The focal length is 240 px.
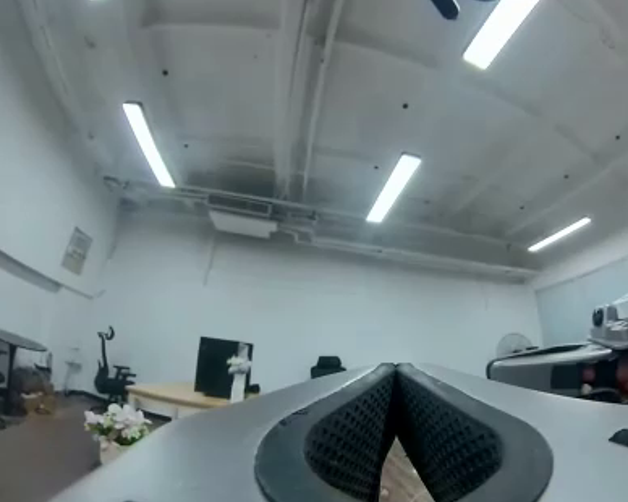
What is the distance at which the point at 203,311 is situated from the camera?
12.250 feet

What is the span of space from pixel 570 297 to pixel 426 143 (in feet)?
13.905

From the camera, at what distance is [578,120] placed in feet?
5.475

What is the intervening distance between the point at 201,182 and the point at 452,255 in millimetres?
4694

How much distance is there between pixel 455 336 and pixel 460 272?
1299 millimetres

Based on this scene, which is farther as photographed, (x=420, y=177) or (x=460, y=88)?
(x=420, y=177)

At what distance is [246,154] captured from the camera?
3.374 meters

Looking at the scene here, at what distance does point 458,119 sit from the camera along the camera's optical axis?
2.319 m

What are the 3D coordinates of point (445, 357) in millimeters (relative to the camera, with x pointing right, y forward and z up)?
(2195, 3634, -1907)

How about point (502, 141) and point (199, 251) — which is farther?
point (199, 251)

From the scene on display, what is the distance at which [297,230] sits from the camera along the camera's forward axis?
3791mm

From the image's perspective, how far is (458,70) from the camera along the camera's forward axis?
5.930 feet

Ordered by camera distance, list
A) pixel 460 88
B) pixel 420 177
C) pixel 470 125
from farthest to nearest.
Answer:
pixel 420 177 > pixel 470 125 > pixel 460 88

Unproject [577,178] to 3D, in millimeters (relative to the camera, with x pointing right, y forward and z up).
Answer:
(4250, 2437, 1241)

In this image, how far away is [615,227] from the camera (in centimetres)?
213.3

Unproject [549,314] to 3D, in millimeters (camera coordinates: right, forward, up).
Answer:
(4819, 3507, -1455)

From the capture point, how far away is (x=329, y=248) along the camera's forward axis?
426.9 cm

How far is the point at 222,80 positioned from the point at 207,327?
3.224 metres

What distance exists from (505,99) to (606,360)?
316.1 cm

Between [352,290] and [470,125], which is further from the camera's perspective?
[352,290]

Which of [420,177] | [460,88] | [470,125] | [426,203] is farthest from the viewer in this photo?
[426,203]

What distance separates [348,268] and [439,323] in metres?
1.920

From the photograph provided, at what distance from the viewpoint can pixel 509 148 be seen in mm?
2443
